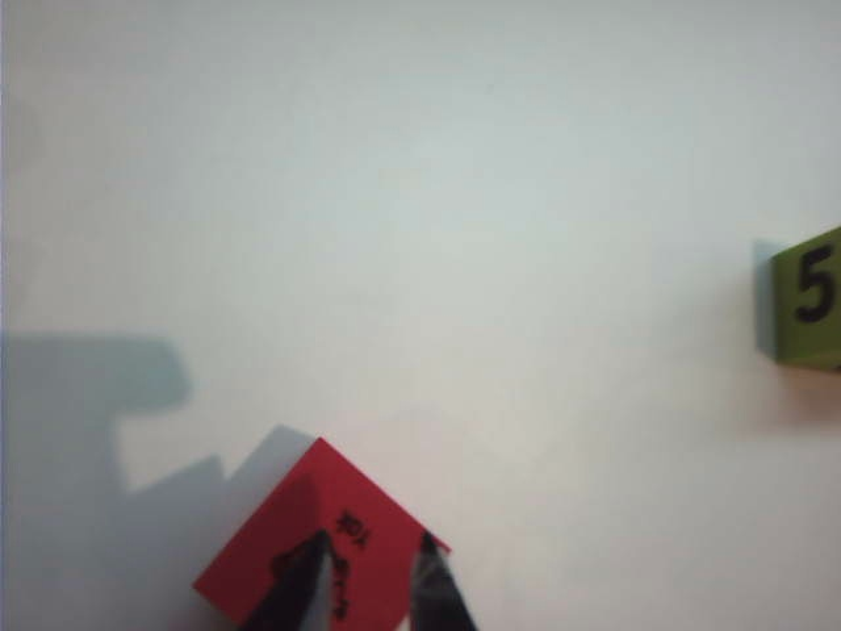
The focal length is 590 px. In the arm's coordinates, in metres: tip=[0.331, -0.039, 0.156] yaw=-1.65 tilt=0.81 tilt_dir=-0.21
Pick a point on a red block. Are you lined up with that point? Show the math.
Red block: pixel (313, 492)
Going straight down, the gripper lands at: (358, 531)
Gap right in the picture ≈ -0.013 m
Gap up in the picture ≈ 0.010 m
Picture right, in the arm's axes = (cos(yaw), sin(yaw)) = (cos(-1.65), sin(-1.65)) = (-0.079, -0.997)
Picture up, in the arm's axes = (-sin(yaw), cos(yaw)) = (0.997, -0.079)
Move = gap right · picture right + gap up · picture up = -0.013 · (-0.079, -0.997) + 0.010 · (0.997, -0.079) = (0.011, 0.012) m
New position = tip + move = (0.331, -0.039) + (0.011, 0.012) = (0.342, -0.027) m
Length of the move = √(0.011² + 0.012²) = 0.016 m
Lined up (within 0.02 m)? 0.016 < 0.02, so yes
